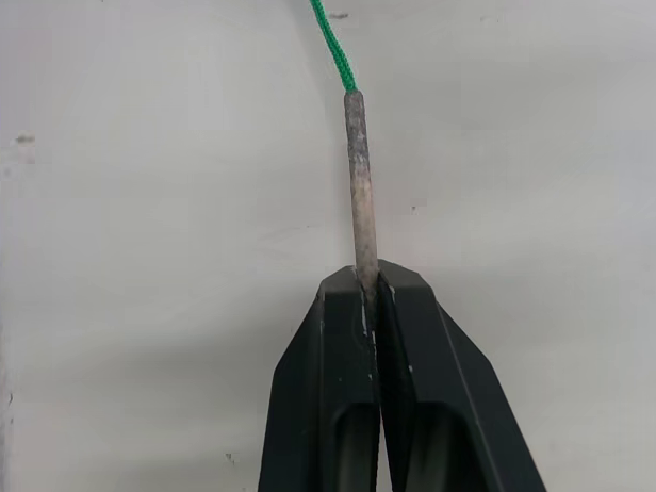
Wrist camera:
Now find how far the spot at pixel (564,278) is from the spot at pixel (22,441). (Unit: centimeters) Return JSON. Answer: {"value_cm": 14.2}
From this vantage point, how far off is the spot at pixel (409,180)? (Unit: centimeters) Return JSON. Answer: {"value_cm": 11.4}
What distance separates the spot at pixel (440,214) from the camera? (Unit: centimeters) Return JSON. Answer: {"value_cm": 11.3}
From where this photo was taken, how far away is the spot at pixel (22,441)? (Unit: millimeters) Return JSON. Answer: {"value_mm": 95}
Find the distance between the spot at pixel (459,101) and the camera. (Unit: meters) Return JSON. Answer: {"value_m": 0.123}
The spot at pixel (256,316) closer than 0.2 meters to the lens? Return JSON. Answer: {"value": true}
